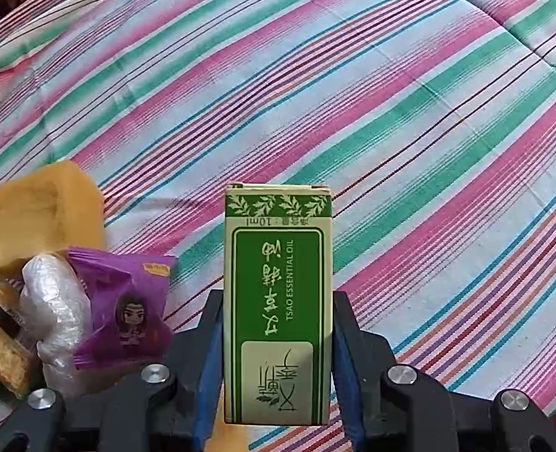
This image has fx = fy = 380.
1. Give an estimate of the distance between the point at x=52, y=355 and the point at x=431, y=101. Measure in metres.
0.257m
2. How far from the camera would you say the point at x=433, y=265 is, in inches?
6.8in
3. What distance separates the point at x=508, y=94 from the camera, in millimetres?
197mm
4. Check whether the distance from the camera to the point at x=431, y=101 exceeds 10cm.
yes
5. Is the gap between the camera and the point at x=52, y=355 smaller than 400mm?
yes
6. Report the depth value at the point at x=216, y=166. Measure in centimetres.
22.1cm
